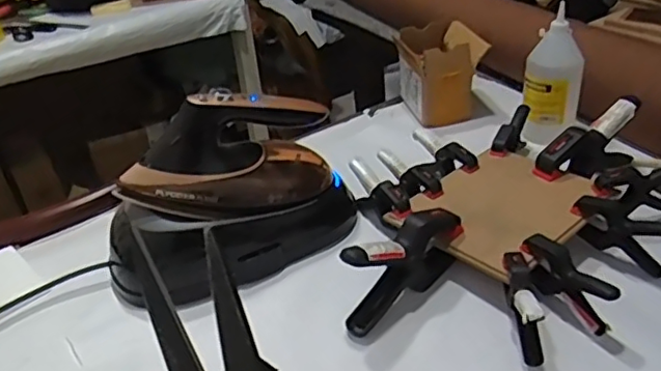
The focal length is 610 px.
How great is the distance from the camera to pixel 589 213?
673 millimetres

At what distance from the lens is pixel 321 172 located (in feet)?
2.530

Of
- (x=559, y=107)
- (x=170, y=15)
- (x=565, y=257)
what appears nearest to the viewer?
(x=565, y=257)

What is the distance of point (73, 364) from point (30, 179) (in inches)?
62.84

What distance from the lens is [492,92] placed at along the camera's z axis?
1.080 m

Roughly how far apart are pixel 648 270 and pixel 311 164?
0.406 m

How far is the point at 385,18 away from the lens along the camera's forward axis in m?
1.446

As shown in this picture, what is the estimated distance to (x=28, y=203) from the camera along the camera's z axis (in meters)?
2.037

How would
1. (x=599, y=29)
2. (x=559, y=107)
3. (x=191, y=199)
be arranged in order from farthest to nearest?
(x=599, y=29) > (x=559, y=107) > (x=191, y=199)

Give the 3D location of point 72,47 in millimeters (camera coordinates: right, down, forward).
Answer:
(-666, -357, 1584)

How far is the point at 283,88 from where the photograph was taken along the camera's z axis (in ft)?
7.311

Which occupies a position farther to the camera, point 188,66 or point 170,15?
point 188,66

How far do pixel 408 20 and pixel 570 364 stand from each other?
3.186ft

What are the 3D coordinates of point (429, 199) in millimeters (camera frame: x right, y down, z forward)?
(119, 17, 735)

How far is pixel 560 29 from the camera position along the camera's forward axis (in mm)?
840

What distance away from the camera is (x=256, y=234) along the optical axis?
0.764m

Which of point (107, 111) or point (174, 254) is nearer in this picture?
point (174, 254)

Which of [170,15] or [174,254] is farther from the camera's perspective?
[170,15]

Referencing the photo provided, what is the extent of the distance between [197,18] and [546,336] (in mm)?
1433

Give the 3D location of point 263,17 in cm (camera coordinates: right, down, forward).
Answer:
(-23.7, -59.2, 216.0)

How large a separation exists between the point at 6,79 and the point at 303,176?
3.507ft

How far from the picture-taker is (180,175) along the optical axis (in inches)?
26.52

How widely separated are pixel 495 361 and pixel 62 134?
188.2 cm
